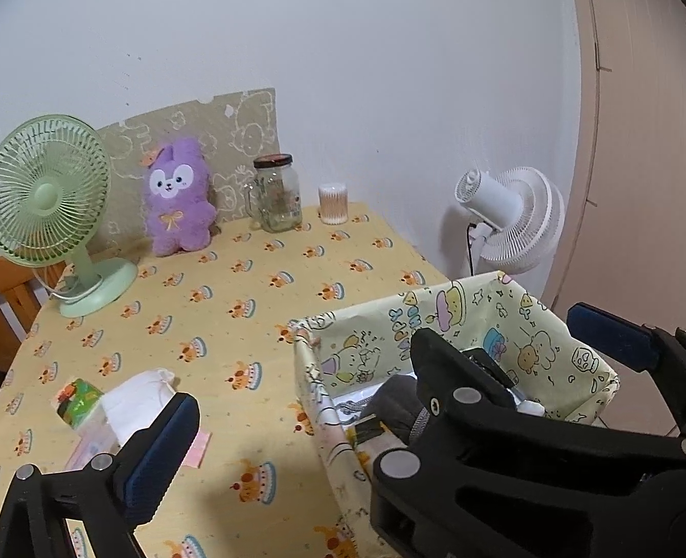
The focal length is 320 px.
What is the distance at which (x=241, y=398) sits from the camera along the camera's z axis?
0.895 ft

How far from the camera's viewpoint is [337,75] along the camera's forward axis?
0.584 metres

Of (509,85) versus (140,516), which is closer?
(140,516)

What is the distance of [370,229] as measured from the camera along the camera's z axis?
0.589m

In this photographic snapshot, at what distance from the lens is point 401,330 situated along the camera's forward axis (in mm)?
243

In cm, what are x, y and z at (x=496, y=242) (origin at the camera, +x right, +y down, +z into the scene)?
(38.4, -9.7, 72.0)

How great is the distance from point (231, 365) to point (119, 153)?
1.737 feet

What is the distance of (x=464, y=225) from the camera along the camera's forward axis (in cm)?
90.9

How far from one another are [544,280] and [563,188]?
408 millimetres

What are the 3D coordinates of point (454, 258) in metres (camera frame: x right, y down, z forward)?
(0.353, -0.070, 0.959)

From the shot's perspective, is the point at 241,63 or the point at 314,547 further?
the point at 241,63

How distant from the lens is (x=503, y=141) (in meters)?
0.799

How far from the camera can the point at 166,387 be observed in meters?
0.245

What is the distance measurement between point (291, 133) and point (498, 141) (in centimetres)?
60.6

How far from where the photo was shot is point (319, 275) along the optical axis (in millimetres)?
452

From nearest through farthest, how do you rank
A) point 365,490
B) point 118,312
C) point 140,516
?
point 140,516
point 365,490
point 118,312

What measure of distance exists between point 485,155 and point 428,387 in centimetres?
91.2

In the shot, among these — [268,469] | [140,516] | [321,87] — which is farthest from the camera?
[321,87]

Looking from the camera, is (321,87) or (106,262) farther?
(321,87)

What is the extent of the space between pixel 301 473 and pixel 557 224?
71.7 cm

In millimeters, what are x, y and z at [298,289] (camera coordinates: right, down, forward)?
(-60, 14, 426)

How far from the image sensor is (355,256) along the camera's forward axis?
1.645ft

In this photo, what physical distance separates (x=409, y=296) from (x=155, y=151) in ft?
1.855
